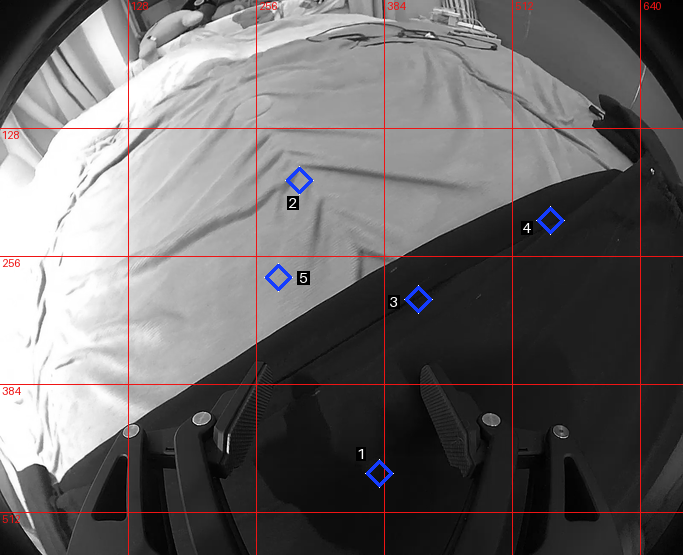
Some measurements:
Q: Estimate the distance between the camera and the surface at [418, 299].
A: About 13.4 centimeters.
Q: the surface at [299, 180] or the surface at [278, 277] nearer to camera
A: The surface at [278, 277], by the look of it.
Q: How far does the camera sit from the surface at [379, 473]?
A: 10.4 centimeters, roughly.
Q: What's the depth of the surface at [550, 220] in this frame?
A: Estimated at 14.1 centimeters.
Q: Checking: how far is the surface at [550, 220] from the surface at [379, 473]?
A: I get 19.6 centimeters.
